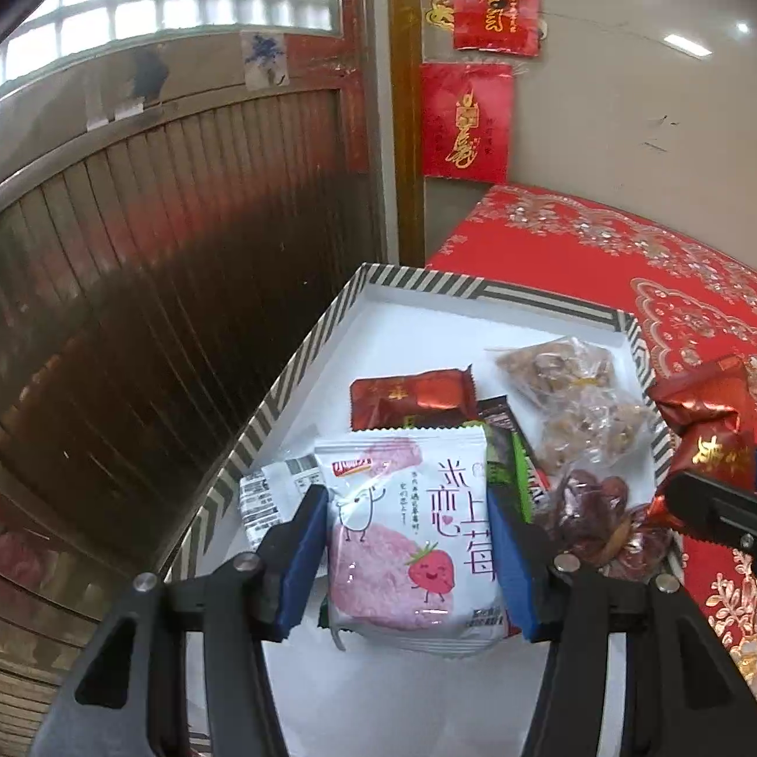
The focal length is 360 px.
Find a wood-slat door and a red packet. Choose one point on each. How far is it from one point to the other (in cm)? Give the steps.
Wood-slat door: pixel (148, 290), depth ≈ 26.8 cm
Red packet: pixel (410, 402), depth ≈ 19.4 cm
Difference across the image ≈ 27.2 cm
Depth difference = 26.8 - 19.4 = 7.4 cm
Total distance = sqrt(difference across the image^2 + depth difference^2) = sqrt(27.2^2 + 7.4^2) = 28.2 cm
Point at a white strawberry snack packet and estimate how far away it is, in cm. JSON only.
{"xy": [416, 541], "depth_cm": 10.1}
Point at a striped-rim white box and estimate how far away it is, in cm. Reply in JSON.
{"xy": [306, 349], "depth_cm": 21.4}
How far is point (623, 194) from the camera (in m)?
0.52
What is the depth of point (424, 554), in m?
0.10
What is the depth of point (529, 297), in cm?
25.4
